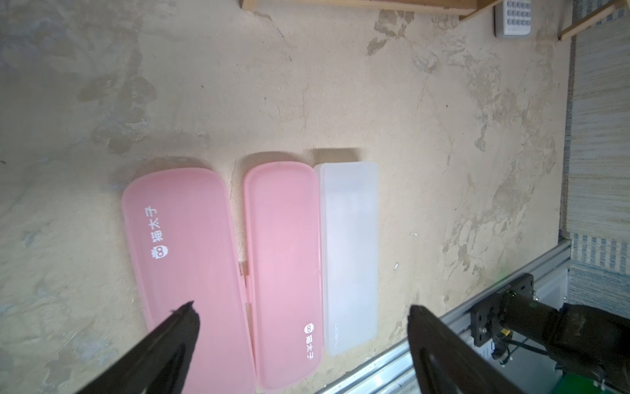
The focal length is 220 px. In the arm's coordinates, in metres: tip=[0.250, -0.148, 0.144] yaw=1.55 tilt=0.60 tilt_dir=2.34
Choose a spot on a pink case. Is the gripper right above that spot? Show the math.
Pink case: at (281, 186)
Where the gripper would land: (250, 244)
Offset right in the image ≈ 0.028 m
Offset up in the image ≈ 0.049 m
Image right, in the arm's axes = (cos(yaw), sin(yaw)) = (cos(1.55), sin(1.55)) = (0.021, 1.000)
Image up, in the arm's axes = (-sin(yaw), cos(yaw)) = (-1.000, 0.021)
Move = offset right * image right + offset up * image up = 0.028 * (0.021, 1.000) + 0.049 * (-1.000, 0.021) = (-0.048, 0.029) m
Goal = tip + move = (0.250, -0.148) + (-0.048, 0.029) = (0.202, -0.119) m
Length of the move = sqrt((-0.048)^2 + 0.029^2) = 0.056 m
Lined up (within 0.02 m)? 0.056 >= 0.02, so no
